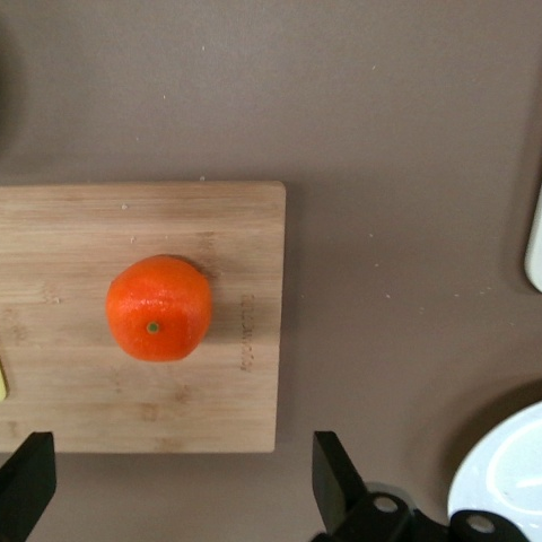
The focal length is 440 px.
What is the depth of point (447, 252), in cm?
33.8
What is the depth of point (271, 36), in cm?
28.8
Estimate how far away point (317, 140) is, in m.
0.311
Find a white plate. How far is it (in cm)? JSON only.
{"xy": [514, 474], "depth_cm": 40.7}
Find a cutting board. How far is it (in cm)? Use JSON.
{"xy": [52, 245], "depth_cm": 32.4}
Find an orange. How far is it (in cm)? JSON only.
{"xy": [159, 298], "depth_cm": 28.0}
